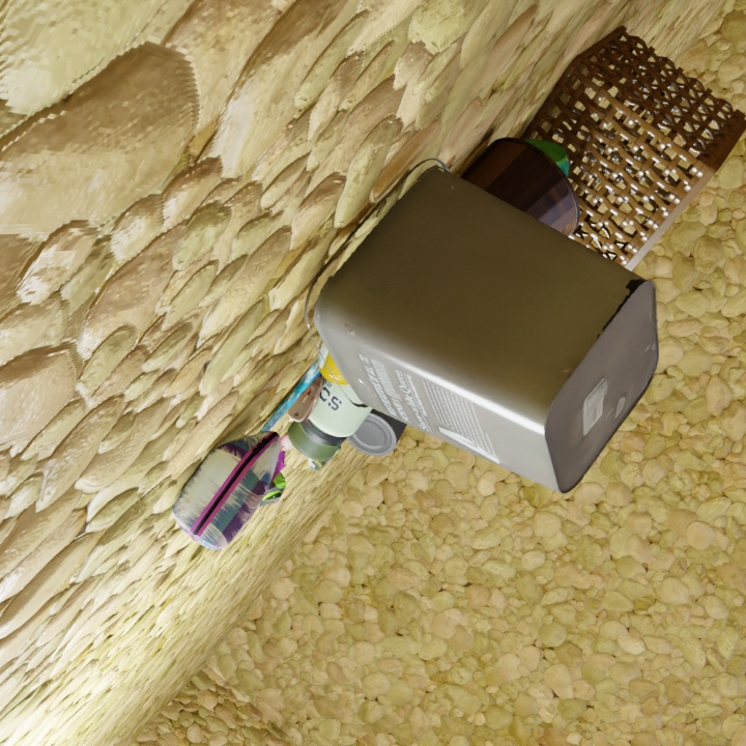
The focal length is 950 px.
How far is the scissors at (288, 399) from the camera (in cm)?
105.8
